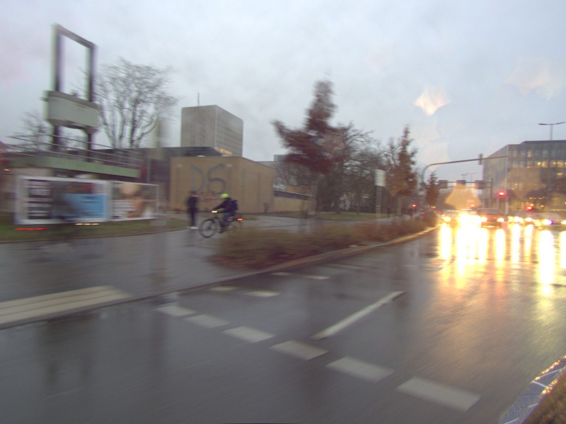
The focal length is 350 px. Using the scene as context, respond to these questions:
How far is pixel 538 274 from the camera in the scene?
878cm

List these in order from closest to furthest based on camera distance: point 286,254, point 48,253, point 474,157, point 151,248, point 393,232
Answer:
1. point 48,253
2. point 286,254
3. point 151,248
4. point 393,232
5. point 474,157

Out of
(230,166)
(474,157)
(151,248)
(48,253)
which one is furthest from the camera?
(230,166)

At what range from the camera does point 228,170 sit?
36.2 meters

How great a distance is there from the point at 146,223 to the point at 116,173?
2.91 meters

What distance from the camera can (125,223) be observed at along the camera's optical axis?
50.7 feet

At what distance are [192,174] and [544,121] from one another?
4388cm

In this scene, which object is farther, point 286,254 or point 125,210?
point 125,210

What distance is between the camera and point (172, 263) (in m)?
8.20

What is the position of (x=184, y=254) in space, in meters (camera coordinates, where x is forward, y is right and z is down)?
(9.62, -2.75, 1.13)

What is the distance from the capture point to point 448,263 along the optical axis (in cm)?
1022

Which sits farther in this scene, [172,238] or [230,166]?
[230,166]

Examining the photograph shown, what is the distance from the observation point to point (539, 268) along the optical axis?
970 centimetres

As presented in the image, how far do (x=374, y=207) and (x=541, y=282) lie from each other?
231 ft

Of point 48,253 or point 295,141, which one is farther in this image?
point 295,141

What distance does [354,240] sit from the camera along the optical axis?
14.0 meters

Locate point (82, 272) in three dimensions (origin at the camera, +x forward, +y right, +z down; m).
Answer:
(6.81, -4.03, 1.16)

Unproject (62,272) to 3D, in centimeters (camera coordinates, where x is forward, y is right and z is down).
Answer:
(667, -434, 115)

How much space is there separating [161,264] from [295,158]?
6.02 m

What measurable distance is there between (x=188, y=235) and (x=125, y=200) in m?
4.54

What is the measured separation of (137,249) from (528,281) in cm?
955

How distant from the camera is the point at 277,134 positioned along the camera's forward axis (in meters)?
11.5

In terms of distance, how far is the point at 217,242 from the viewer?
9.59 m
